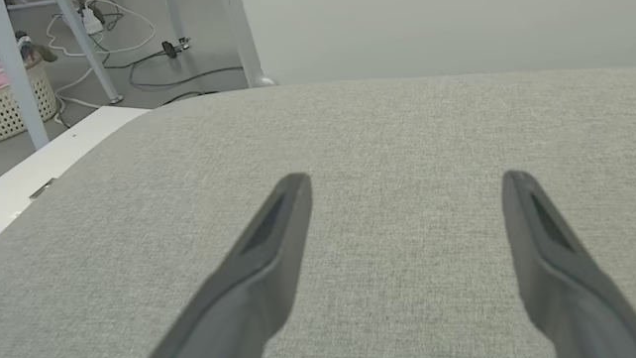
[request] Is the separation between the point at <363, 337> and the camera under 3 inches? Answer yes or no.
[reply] No
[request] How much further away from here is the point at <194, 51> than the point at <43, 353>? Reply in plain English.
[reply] The front-to-back separation from the point at <43, 353> back to the point at <194, 51> is 53.2 inches.
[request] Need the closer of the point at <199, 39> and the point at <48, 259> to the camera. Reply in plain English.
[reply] In the comparison between the point at <199, 39> and the point at <48, 259>, the closer to the camera is the point at <48, 259>.
